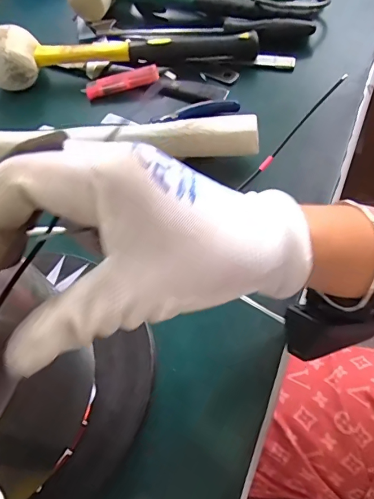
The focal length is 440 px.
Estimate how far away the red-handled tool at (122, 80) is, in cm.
46.7
